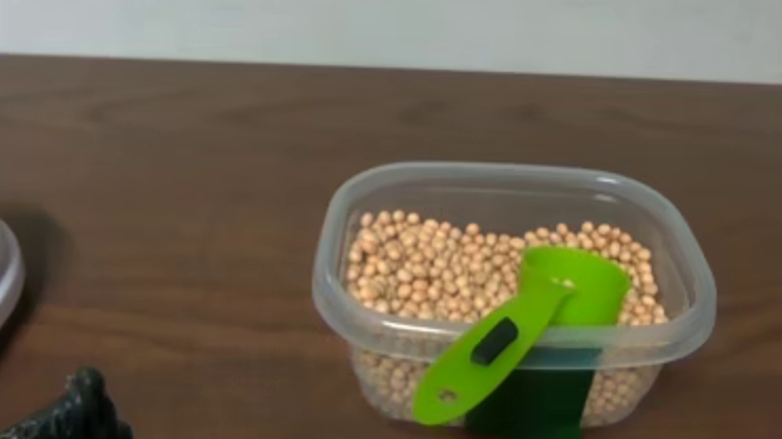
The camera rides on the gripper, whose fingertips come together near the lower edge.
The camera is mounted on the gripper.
Measure how far the scoop at (542, 307) is from the gripper's fingertips. Measure in m. -> 0.159 metres away.
